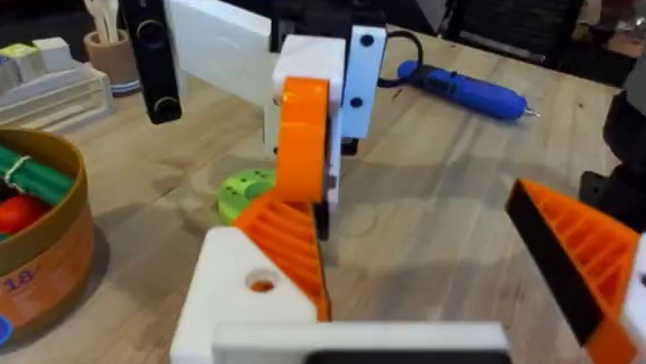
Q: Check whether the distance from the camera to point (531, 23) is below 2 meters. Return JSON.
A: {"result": true}
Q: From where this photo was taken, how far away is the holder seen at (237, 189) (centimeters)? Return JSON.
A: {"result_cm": 40.4}
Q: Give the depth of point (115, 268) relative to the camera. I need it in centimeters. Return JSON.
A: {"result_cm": 33.8}
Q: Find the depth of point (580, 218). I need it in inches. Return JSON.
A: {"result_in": 5.3}
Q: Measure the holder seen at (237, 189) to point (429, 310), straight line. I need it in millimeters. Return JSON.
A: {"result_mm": 206}
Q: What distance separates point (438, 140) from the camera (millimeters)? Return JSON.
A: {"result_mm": 569}
